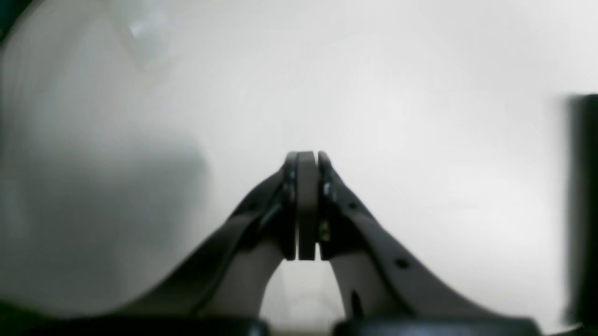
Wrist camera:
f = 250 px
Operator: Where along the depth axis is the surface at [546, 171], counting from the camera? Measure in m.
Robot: Roughly 0.186 metres from the viewpoint.
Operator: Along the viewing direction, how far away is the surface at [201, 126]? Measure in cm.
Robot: Estimated at 20.6 centimetres.
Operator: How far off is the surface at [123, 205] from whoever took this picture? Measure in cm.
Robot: The depth is 21.1 centimetres.
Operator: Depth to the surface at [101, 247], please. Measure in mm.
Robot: The camera is 211 millimetres from the surface at [101, 247].
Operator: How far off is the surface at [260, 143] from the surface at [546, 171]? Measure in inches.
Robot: approx 8.5 inches
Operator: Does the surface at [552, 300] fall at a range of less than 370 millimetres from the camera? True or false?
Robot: true
